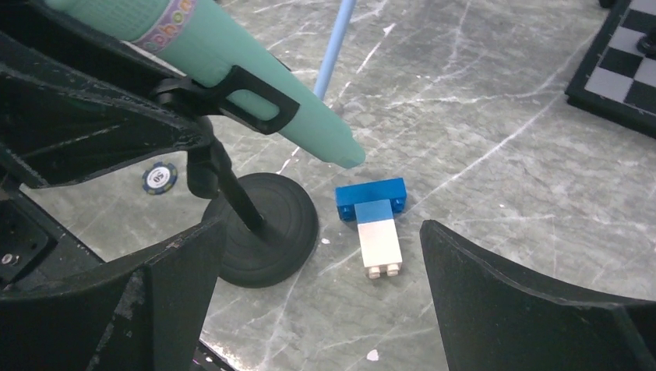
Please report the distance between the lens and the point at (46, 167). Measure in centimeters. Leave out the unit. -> 16.2
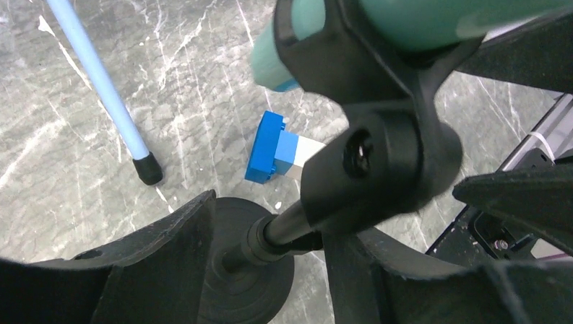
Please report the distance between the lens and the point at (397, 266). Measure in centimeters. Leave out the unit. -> 6.7
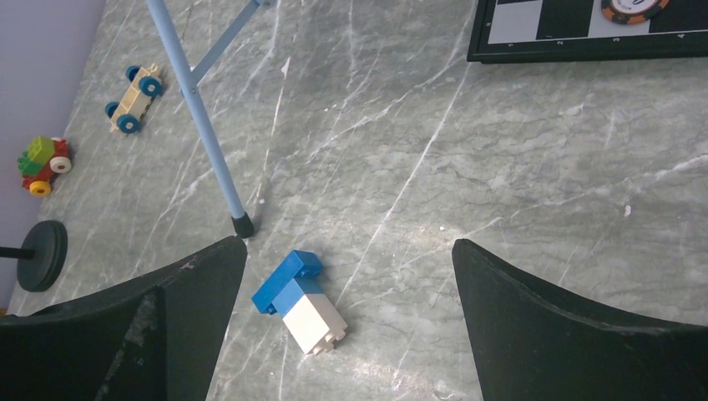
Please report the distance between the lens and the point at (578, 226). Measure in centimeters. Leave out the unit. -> 25.8
